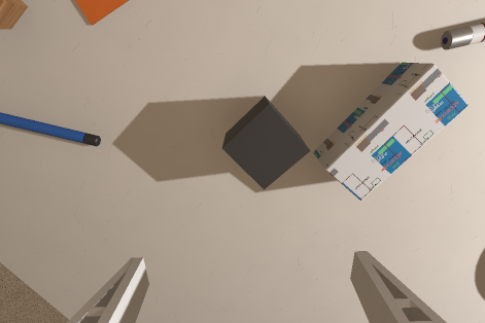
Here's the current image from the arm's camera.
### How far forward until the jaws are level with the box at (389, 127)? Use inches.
4.8

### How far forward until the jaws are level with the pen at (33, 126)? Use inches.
6.3

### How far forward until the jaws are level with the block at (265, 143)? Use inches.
4.7

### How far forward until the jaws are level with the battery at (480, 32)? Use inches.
6.1

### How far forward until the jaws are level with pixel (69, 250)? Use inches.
6.6

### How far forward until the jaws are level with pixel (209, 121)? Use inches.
6.7

